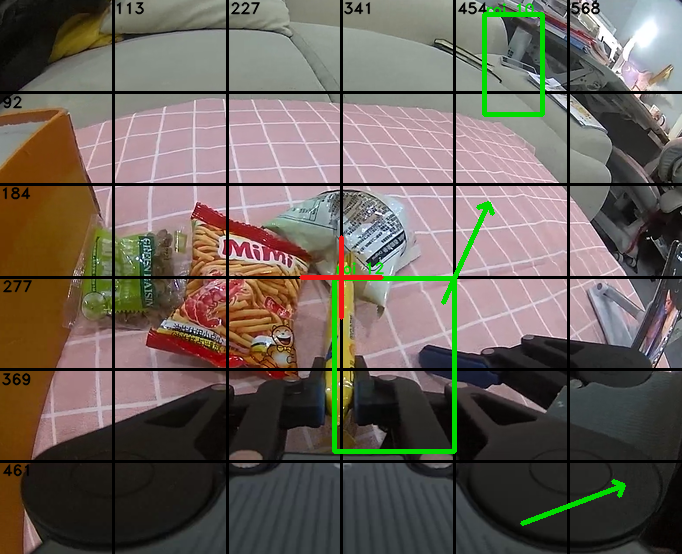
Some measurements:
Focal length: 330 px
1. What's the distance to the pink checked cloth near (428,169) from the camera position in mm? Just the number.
348
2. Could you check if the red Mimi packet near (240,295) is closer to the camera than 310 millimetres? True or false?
True
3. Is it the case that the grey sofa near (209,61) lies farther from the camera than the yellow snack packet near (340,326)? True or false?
True
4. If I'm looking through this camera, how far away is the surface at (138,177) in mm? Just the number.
239
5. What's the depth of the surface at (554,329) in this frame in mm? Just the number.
254
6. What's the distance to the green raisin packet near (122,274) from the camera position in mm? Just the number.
154
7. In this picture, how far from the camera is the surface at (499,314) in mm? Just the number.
246
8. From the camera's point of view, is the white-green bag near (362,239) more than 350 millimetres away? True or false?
False
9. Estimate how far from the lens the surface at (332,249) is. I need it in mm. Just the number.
190
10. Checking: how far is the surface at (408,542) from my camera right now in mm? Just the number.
37
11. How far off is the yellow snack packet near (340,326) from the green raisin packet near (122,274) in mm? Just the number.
127
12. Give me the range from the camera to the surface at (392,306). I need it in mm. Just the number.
225
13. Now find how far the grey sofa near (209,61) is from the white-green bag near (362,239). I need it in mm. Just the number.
474
